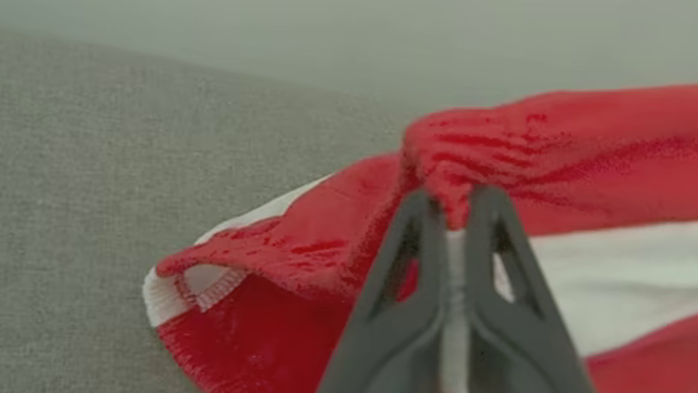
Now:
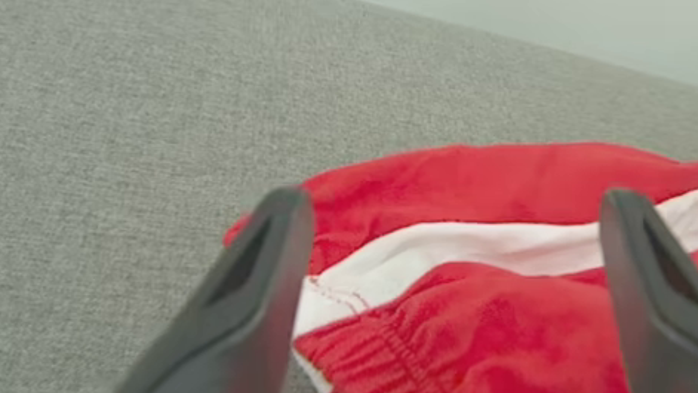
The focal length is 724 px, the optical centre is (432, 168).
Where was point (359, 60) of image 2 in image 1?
[198, 160]
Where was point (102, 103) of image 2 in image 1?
out of view
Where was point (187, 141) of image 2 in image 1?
[9, 296]
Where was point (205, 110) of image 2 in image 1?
[29, 253]
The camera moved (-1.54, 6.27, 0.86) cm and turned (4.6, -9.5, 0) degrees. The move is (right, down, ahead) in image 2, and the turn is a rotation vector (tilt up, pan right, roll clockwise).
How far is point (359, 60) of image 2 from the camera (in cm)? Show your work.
Same point in image 1: (198, 160)
Lens distortion: small
Corrected for the turn = (198, 160) rotated by (-4.6, 9.5, 0) degrees = (325, 218)
Shift in y = 218 - 60 = 158 px
Pixels from centre = 218 - 168 = 50 px
Depth = (focal length * move down - pixels from centre * move ahead) / shift = (724 * 6.27 - 50 * 0.86) / 158 = (4539.48 - 43) / 158 = 4496.48 / 158 = 28.5 cm
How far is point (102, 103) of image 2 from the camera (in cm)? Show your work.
Same point in image 1: out of view, so can't triangulate
Depth by eye ~ 21.3 cm
